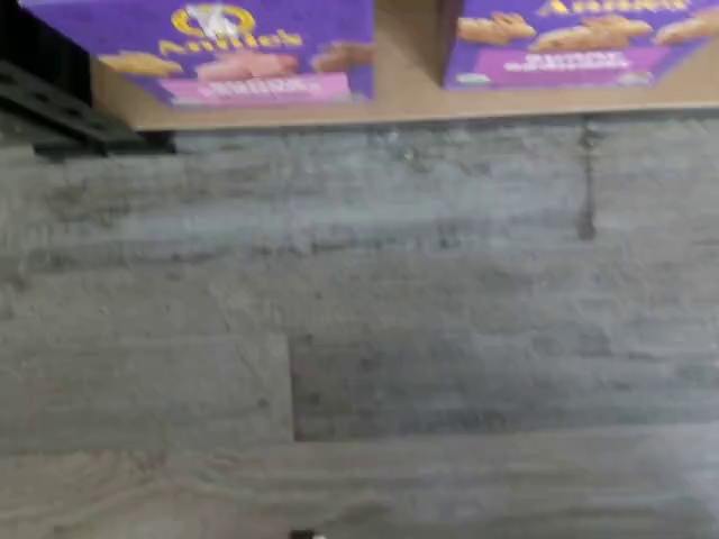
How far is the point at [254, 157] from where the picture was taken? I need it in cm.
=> 53.2 centimeters
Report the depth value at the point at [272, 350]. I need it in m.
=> 0.529 meters
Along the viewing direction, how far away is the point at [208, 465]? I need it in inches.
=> 20.9 inches
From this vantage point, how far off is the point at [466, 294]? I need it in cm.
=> 52.3 centimeters
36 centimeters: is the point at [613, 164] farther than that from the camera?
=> yes
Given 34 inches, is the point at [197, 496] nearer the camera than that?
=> yes
